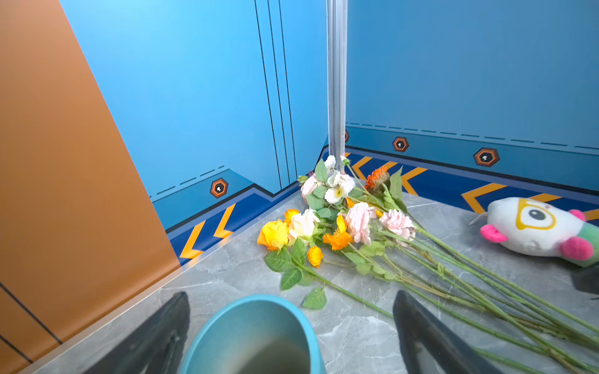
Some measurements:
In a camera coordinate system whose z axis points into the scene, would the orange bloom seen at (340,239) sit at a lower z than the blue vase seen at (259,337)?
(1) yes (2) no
2
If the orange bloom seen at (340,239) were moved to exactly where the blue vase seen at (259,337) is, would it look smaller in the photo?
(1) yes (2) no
2
